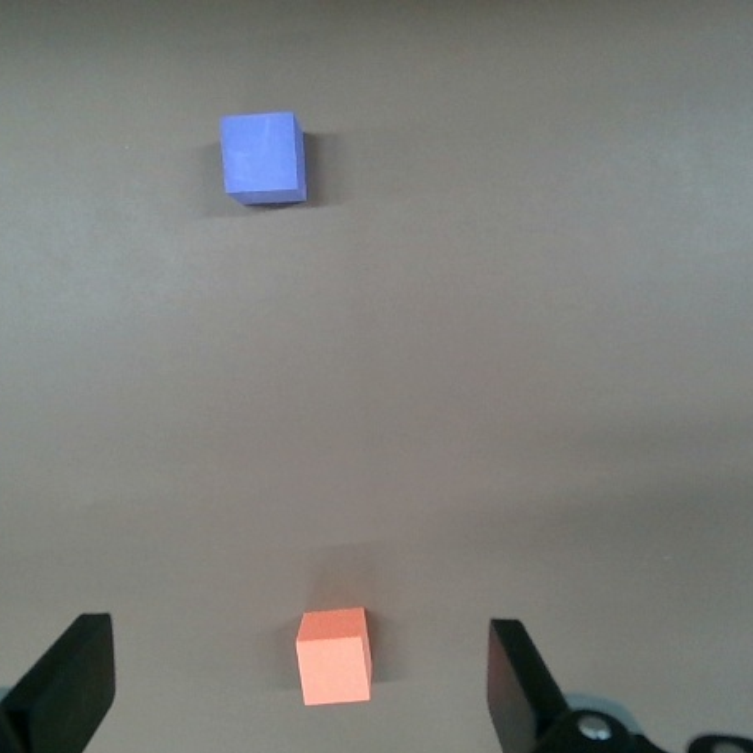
In the eye-in-hand camera, the up/down gap between the gripper's aim and the blue block is nine inches up.
The sideways correction needed to align the end effector with the blue block is two inches to the left.
In the pointing direction, the distance still to close between the jaws and the blue block is fifteen inches.
